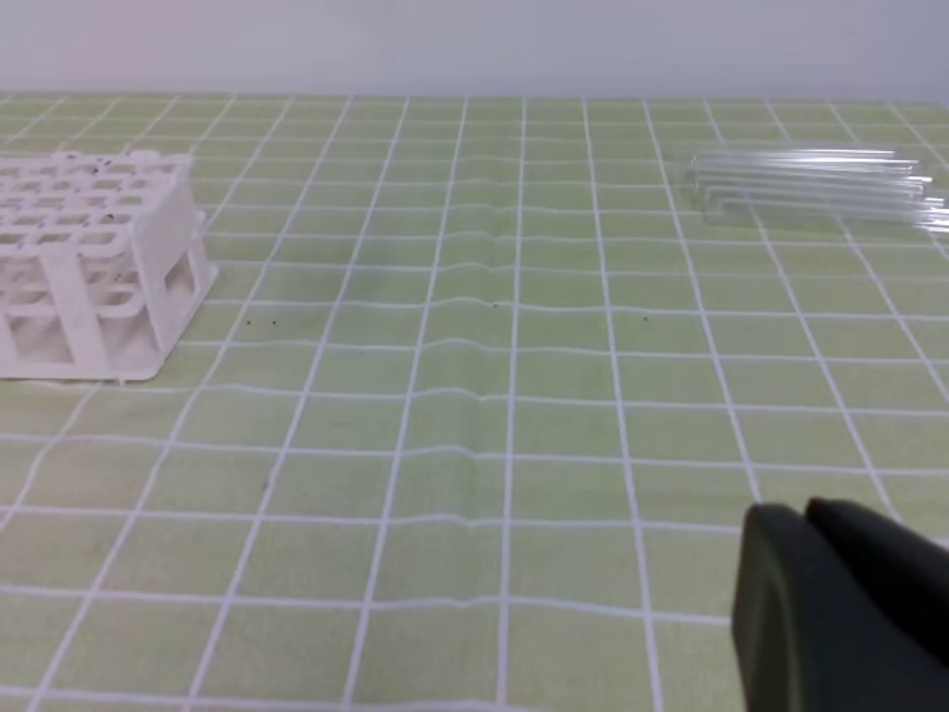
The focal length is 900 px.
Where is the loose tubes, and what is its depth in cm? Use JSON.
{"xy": [807, 174], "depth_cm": 59.9}
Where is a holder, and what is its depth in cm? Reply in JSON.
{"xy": [92, 330], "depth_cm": 39.0}
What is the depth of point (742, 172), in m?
0.602
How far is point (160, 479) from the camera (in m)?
0.350
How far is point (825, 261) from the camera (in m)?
0.496
